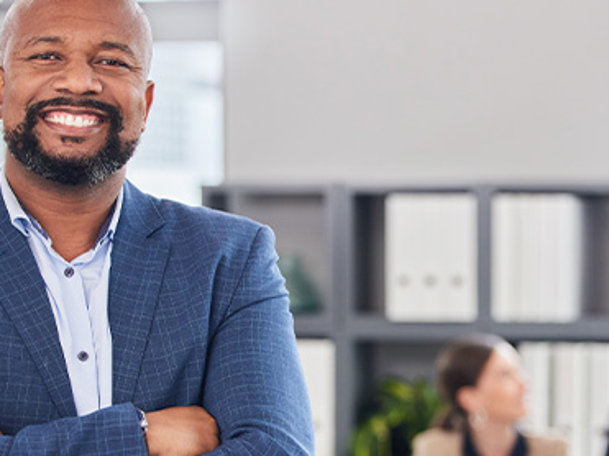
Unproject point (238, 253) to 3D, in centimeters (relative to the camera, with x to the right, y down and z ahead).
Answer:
(-9, 3, 170)

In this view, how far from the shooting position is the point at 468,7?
4.79 metres

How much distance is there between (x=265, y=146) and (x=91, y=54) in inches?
133

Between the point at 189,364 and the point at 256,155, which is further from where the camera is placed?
the point at 256,155

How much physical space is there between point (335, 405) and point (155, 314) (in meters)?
2.94

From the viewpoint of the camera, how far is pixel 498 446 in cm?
395

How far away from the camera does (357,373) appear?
15.1 ft

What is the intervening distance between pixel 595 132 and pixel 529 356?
0.91 m

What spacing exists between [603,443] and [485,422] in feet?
1.84

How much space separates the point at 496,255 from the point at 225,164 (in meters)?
1.22

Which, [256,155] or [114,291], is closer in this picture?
[114,291]

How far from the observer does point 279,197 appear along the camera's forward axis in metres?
4.93

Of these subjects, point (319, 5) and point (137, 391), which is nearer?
point (137, 391)

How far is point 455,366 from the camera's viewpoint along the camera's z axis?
4019 mm

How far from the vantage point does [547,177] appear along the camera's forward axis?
471cm

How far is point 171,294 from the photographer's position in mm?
1645

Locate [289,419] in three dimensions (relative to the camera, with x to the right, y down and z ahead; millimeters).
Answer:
(-19, 245, 1651)

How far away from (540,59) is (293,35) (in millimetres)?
958

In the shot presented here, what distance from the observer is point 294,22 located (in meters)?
4.97

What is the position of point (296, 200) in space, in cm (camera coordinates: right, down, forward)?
(-3, -10, 492)

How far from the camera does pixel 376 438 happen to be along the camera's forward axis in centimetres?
445
